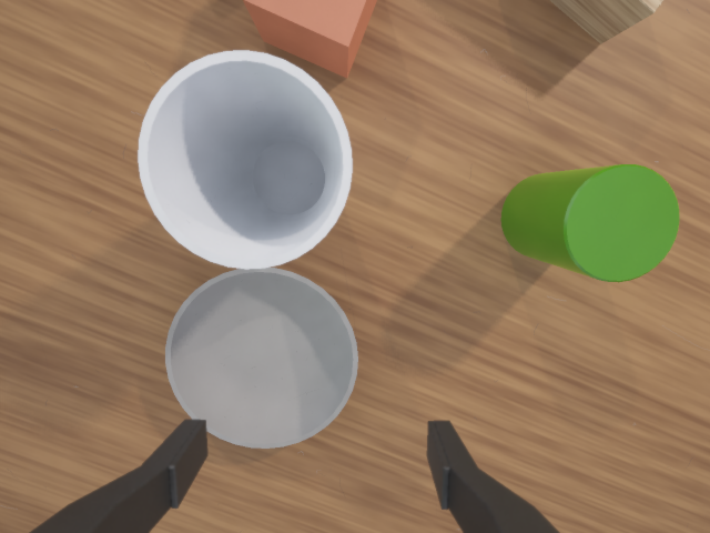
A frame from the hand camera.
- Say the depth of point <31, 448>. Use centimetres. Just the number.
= 27.1
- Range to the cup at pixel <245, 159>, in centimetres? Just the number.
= 22.4
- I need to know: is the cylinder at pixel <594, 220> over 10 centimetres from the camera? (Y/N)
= Y.
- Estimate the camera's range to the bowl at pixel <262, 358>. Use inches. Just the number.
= 10.3
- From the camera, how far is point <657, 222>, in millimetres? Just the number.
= 182
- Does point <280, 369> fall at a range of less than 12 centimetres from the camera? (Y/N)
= N.
